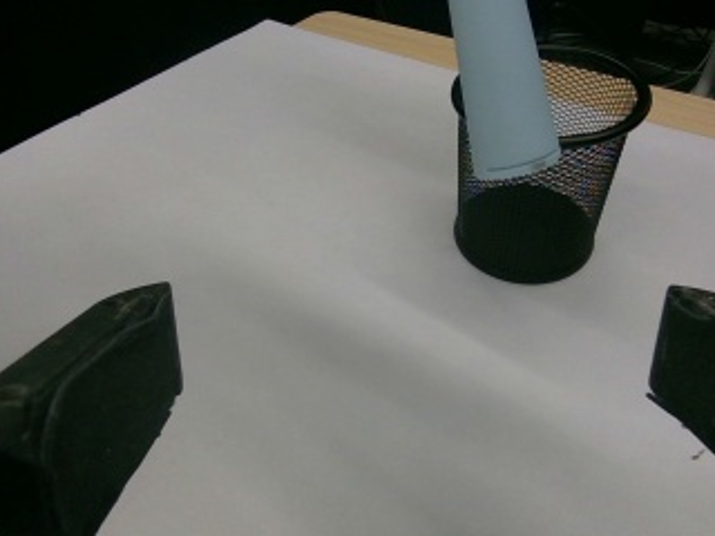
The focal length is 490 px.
Estimate the distance between the camera and point column 680, row 244.
Options: 13.8cm | 56.7cm | 27.9cm | 115.2cm
Answer:
27.9cm
Estimate the distance between the camera and point column 3, row 318.
Options: 16.3cm | 29.9cm
Answer:
29.9cm
Estimate the distance between the camera and point column 188, row 438.
Options: 50.1cm | 10.9cm | 23.3cm
Answer:
23.3cm
Estimate the distance between the camera and point column 593, row 327.
Options: 12.9cm | 24.9cm | 48.3cm
Answer:
24.9cm
